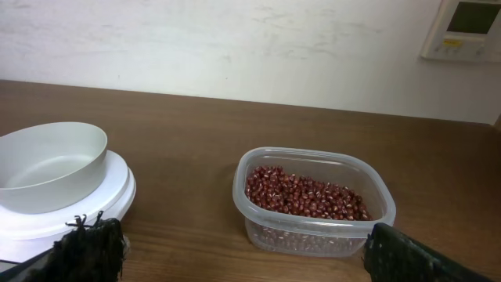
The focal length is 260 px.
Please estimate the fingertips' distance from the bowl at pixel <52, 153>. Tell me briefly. I'd put it at 0.327 metres.
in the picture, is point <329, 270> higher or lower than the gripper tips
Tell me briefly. Point <329, 270> is lower in the picture.
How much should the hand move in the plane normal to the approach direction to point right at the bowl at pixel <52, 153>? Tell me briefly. It's 0.244 metres to the left and 0.073 metres down.
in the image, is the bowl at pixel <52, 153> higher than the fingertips Yes.
